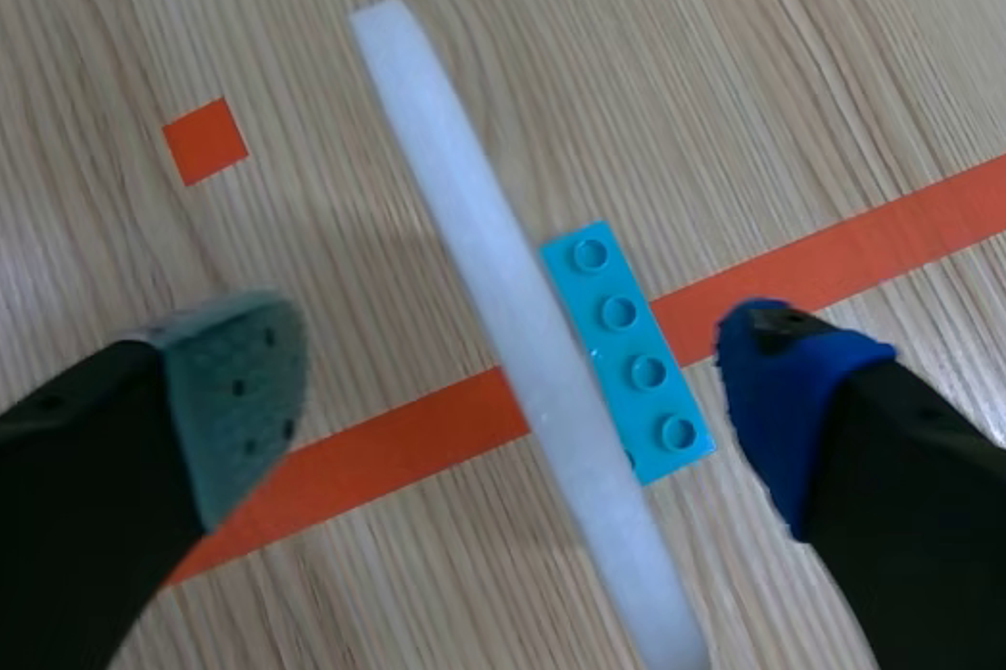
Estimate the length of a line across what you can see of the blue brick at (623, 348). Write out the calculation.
Real span ≈ 7.0 cm
Edges: (569, 233), (680, 469)
Apparent span = √((680 − 569)² + (469 − 233)²) = 261 px
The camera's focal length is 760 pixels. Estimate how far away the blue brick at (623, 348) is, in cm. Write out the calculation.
Distance from the camera = focal length × real span ÷ apparent span = 760 × 7.0 ÷ 261 = 20.4 cm
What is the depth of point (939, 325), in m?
0.21
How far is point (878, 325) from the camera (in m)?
0.21
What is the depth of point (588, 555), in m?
0.20
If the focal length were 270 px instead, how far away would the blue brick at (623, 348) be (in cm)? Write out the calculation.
Distance from the camera = focal length × real span ÷ apparent span = 270 × 7.0 ÷ 261 = 7.2 cm
